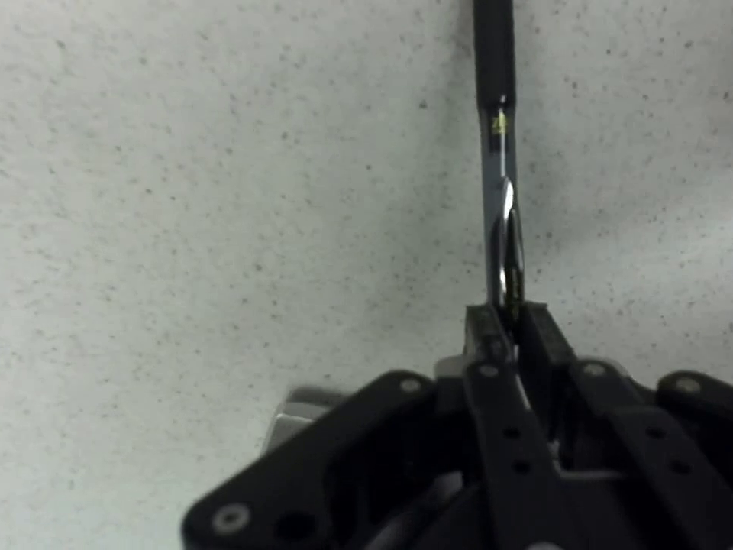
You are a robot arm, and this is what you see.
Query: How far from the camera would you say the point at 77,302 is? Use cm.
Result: around 23.1 cm
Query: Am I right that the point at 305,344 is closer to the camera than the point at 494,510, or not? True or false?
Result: false
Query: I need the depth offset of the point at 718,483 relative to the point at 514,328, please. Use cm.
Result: around -8.8 cm
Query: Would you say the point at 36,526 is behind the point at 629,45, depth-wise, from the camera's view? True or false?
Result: true
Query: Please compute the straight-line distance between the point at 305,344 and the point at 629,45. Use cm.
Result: around 16.6 cm
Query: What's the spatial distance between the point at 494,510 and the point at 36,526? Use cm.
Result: around 30.9 cm
